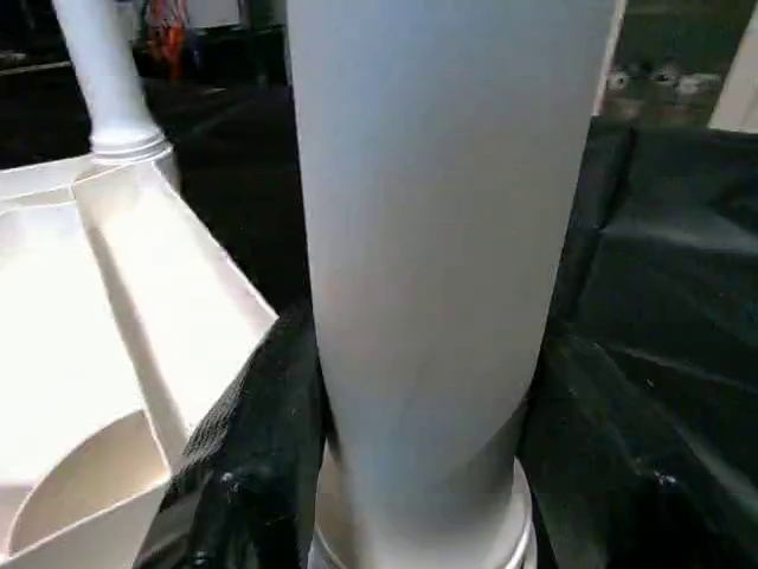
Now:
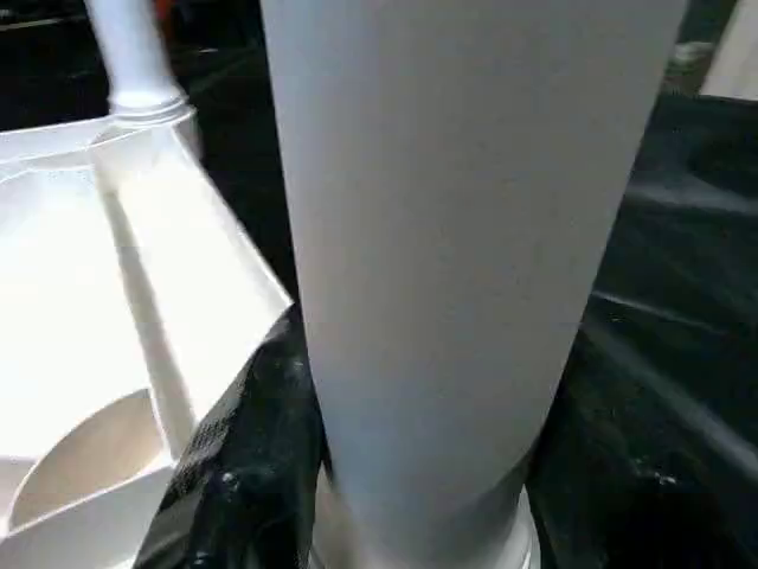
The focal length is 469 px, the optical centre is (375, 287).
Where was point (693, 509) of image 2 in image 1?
on the gripper
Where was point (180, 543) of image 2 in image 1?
on the gripper
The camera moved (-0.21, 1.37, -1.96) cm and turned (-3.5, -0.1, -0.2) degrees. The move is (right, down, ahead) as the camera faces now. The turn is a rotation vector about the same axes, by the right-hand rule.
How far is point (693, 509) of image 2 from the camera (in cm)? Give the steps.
Same point in image 1: it moves with the camera, so can't triangulate
Estimated depth ≈ 5.0 cm
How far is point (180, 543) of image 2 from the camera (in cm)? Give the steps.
Same point in image 1: it moves with the camera, so can't triangulate
Estimated depth ≈ 4.8 cm
